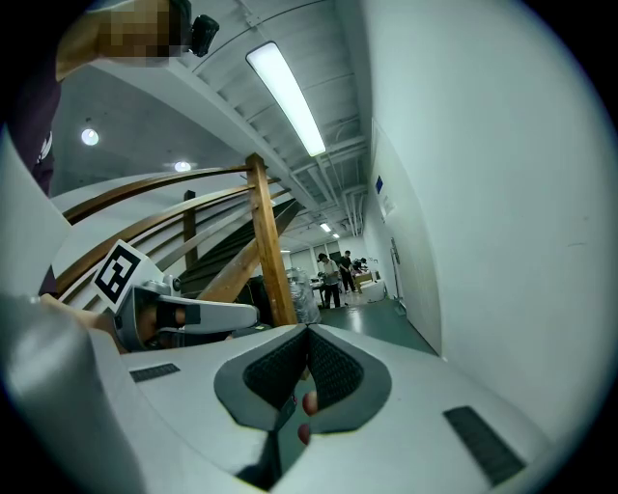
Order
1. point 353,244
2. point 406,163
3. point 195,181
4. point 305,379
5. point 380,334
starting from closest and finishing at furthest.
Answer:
point 406,163 → point 305,379 → point 380,334 → point 195,181 → point 353,244

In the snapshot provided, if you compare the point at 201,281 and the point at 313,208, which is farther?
the point at 313,208

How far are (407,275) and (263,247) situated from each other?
62.22 inches

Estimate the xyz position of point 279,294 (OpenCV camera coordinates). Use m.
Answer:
(-0.251, 0.411, 1.234)

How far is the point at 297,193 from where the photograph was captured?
256.9cm

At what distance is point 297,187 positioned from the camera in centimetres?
239.1

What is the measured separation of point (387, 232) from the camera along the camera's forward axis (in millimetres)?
2060

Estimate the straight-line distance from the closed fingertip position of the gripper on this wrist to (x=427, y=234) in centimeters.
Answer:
114.1

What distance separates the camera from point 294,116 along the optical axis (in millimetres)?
991

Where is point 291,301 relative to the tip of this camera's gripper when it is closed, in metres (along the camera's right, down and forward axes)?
(-0.154, 0.456, 1.226)

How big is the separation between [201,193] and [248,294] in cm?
196.0

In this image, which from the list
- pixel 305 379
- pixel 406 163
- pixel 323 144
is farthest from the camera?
pixel 323 144

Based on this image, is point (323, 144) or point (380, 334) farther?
point (380, 334)

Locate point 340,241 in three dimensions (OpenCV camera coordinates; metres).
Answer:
(1.142, -0.233, 5.050)

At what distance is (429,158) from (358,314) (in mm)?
2766

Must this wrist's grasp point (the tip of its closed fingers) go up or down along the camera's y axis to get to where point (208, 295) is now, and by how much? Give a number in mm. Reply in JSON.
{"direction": "down", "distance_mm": 232}

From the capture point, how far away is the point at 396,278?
204.6 cm

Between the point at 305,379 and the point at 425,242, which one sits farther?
the point at 305,379

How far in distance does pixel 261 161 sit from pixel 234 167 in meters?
0.490

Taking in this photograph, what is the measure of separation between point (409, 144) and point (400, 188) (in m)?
0.453

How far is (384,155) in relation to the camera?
1151mm

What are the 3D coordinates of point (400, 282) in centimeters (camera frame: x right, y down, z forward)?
(138.1, 51.0, 193.5)

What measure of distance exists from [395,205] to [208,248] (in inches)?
107.00

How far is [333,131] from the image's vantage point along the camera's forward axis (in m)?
1.576

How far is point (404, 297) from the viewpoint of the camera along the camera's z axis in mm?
1720

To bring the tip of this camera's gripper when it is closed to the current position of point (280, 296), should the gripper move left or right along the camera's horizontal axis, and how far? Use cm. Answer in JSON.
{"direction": "left", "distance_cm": 23.6}

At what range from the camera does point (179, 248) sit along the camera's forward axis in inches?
22.92
